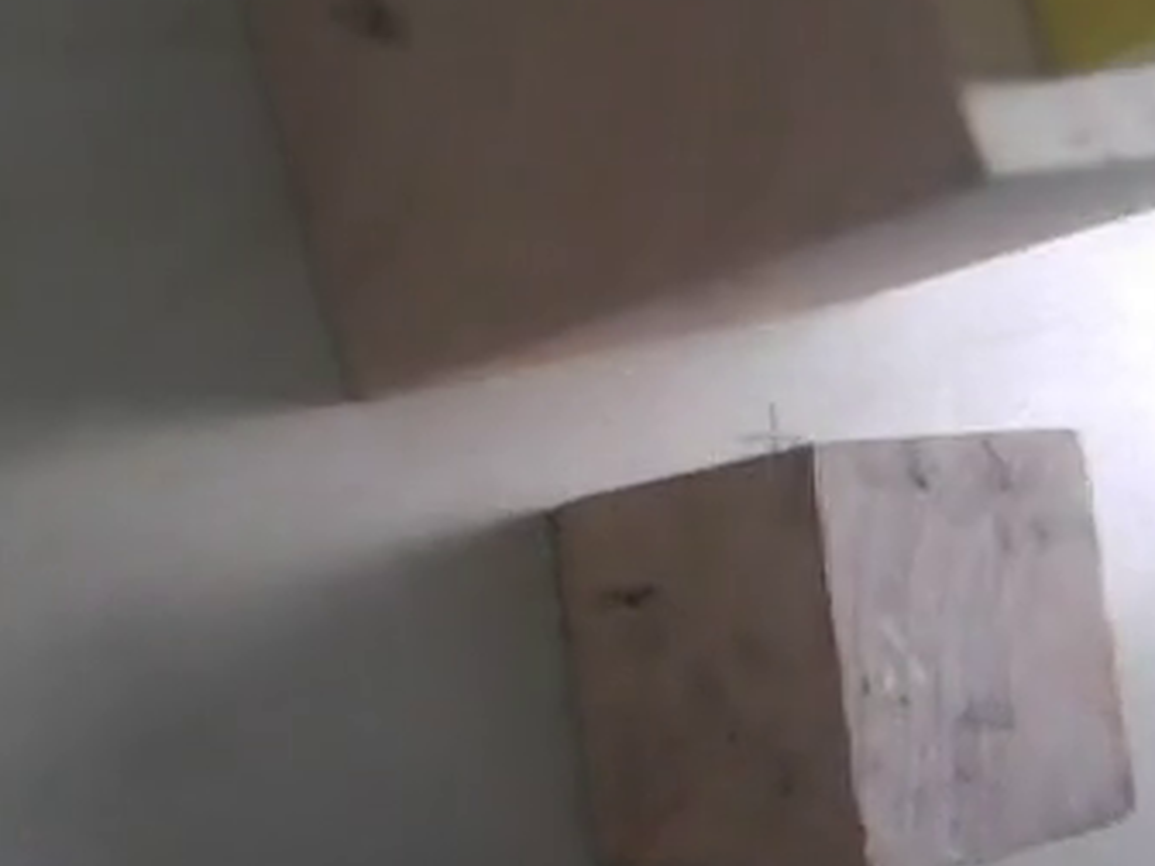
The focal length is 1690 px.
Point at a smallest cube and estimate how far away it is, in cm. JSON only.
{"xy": [840, 651], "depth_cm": 14.5}
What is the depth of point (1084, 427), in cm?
23.4
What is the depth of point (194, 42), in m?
0.16
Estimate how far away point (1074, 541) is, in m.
0.17
